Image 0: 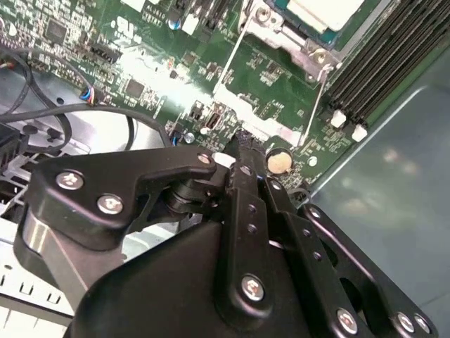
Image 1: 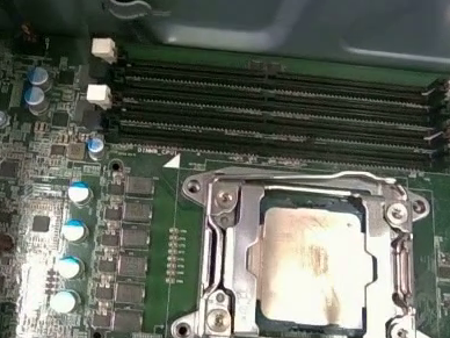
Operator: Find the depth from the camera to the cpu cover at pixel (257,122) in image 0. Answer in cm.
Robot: 21.1 centimeters
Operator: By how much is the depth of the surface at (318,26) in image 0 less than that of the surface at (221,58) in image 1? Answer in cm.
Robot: 3.5 centimeters
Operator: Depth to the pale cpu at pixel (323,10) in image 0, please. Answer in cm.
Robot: 16.3 centimeters
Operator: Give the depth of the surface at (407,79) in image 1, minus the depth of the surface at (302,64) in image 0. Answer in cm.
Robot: 3.1 centimeters
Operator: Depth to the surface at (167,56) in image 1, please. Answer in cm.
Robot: 20.0 centimeters
